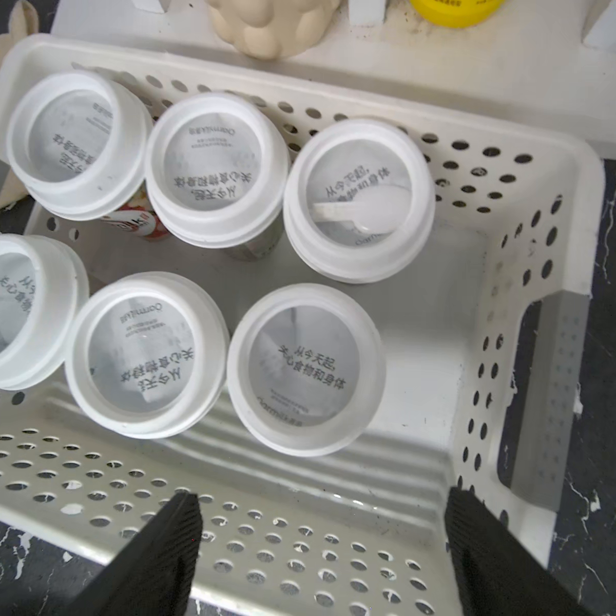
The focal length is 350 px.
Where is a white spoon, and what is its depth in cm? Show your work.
Position in the image: (378, 208)
Edges: (360, 190), (360, 231)
Apparent size = 231 - 190 = 41 px
Physical size ≈ 1.9 cm
Depth = focal length × physical size / apparent size = 350 × 1.9 / 41 = 16.2 cm
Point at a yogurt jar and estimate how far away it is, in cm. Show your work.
Position in the image: (306, 379)
Edges: (227, 370), (385, 370)
Apparent size = 385 - 227 = 158 px
Physical size ≈ 6.7 cm
Depth = focal length × physical size / apparent size = 350 × 6.7 / 158 = 14.8 cm
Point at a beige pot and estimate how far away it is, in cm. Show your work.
Position in the image: (272, 29)
Edges: (214, 29), (325, 29)
Apparent size = 325 - 214 = 111 px
Physical size ≈ 7.3 cm
Depth = focal length × physical size / apparent size = 350 × 7.3 / 111 = 23.0 cm
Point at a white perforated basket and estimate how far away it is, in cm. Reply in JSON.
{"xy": [323, 531], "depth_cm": 19.2}
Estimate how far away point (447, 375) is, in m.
0.217
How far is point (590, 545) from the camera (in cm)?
20.0
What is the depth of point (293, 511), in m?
0.206
